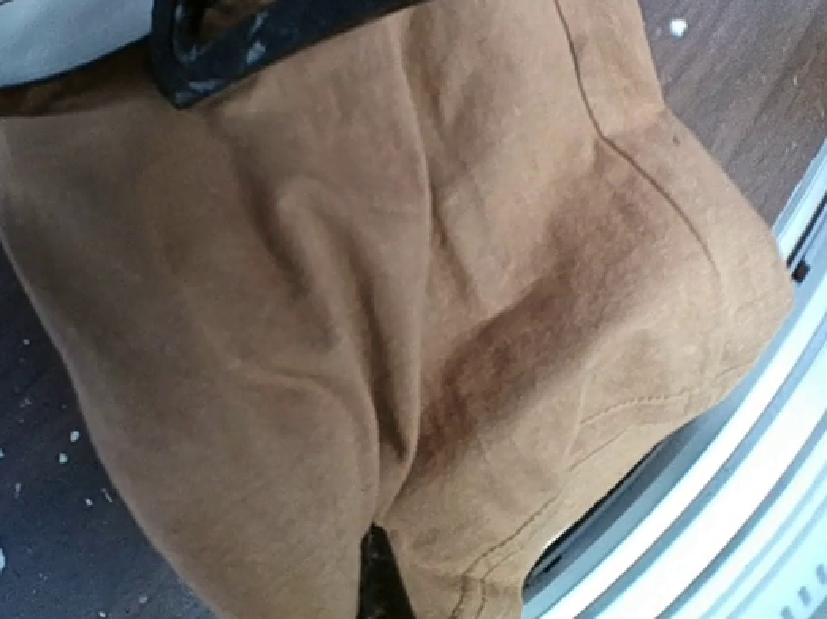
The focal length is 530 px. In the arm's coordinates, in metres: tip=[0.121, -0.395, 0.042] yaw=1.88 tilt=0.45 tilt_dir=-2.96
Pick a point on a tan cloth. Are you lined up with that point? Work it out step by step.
Tan cloth: at (409, 285)
Where the gripper would land: (337, 488)
Offset right in the image ≈ 0.016 m
Offset up in the image ≈ 0.050 m
Image right, in the arm's axes = (cos(yaw), sin(yaw)) = (cos(1.88), sin(1.88)) = (-0.304, 0.953)
Image up, in the arm's axes = (-sin(yaw), cos(yaw)) = (-0.953, -0.304)
Move = offset right · image right + offset up · image up = 0.016 · (-0.304, 0.953) + 0.050 · (-0.953, -0.304) = (-0.053, 0.000) m
New position = tip + move = (0.121, -0.395) + (-0.053, 0.000) = (0.068, -0.395) m
Distance to move = √((-0.053)² + 0.000²) = 0.053 m
Lined up (within 0.02 m)? 0.053 ≥ 0.02, so no
